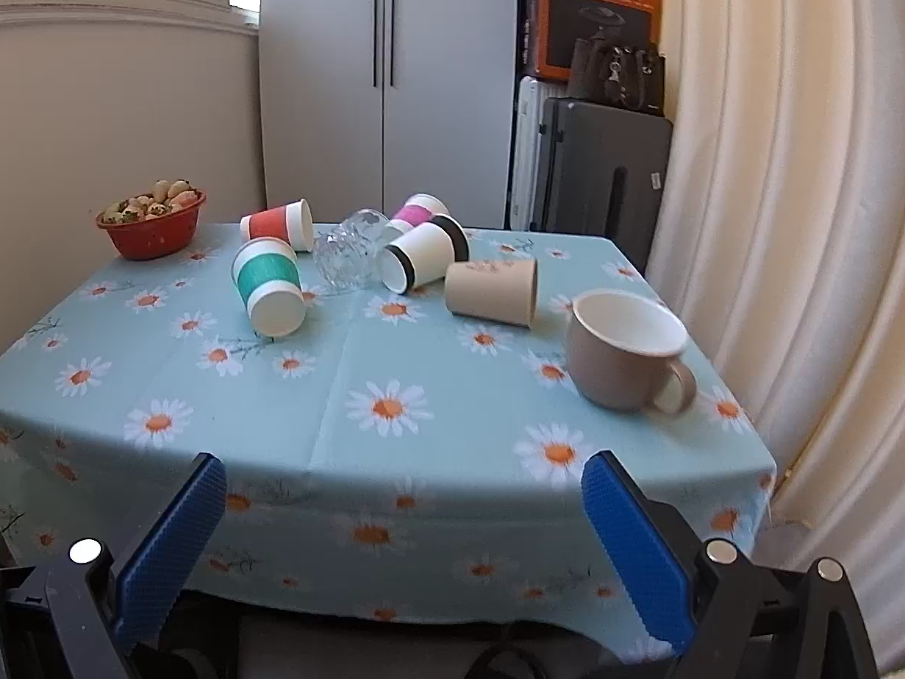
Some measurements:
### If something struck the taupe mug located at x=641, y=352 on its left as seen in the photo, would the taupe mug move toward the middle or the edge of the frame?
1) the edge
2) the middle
1

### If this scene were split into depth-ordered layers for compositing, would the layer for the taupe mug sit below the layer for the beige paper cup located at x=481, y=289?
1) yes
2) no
2

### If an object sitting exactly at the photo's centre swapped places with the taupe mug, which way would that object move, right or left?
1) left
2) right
2

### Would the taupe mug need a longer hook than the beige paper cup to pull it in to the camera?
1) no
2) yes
1

